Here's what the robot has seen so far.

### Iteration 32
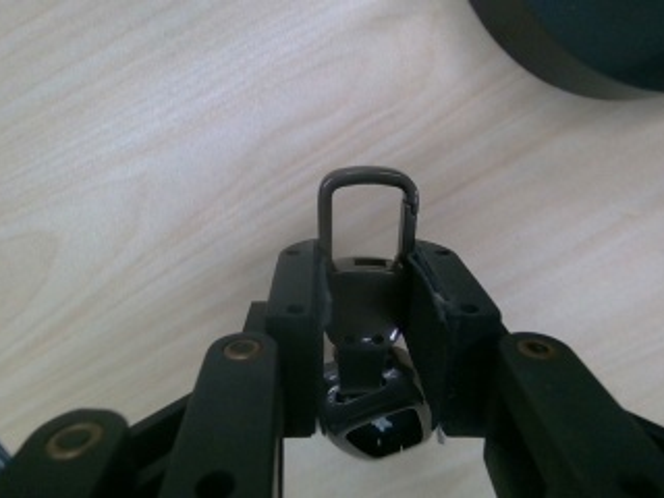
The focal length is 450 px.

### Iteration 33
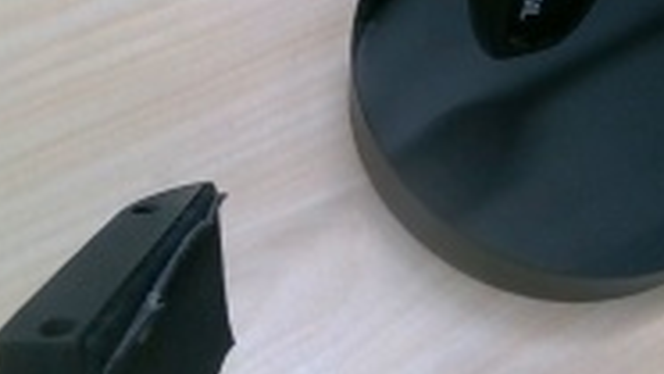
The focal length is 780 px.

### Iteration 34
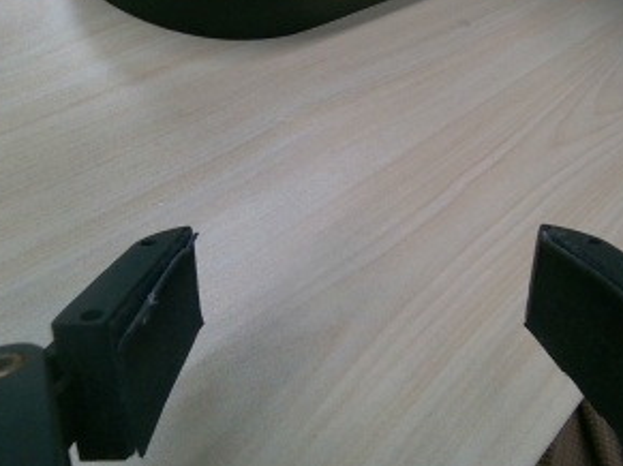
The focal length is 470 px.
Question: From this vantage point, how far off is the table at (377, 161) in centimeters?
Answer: 18.5 cm

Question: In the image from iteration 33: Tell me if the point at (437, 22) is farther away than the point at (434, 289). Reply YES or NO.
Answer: YES

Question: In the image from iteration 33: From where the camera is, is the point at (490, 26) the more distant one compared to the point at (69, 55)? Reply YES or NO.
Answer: NO

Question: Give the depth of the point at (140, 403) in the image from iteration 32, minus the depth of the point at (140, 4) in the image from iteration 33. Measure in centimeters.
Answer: -10.3 cm

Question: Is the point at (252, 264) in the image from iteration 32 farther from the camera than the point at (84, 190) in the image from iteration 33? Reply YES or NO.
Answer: NO

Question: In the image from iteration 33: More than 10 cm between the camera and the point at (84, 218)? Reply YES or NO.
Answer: YES

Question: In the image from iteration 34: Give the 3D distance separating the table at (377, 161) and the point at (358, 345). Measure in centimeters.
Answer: 7.5 cm

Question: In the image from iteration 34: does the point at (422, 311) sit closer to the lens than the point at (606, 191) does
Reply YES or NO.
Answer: YES

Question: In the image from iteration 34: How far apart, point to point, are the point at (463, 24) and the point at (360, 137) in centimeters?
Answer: 10.5 cm

